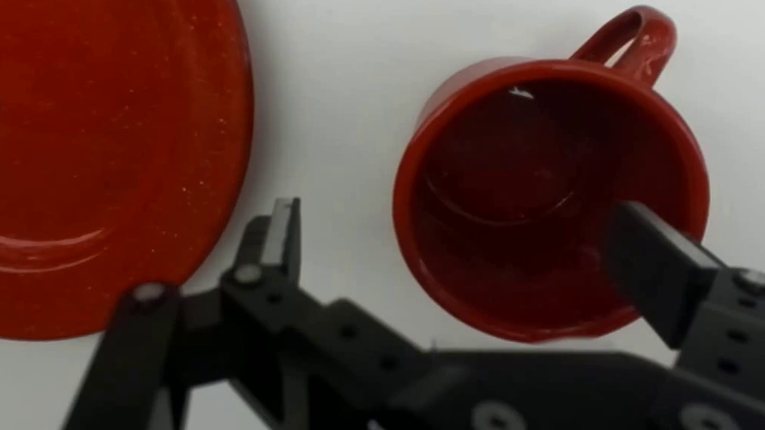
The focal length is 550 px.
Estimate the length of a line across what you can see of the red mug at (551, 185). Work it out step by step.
Real size ~ 9.0 cm
Edges: (394, 221), (700, 152)
Apparent size = sqrt((700 - 394)**2 + (221 - 152)**2) = 314 px
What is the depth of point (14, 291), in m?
0.282
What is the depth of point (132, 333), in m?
0.098
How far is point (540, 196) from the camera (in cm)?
25.0
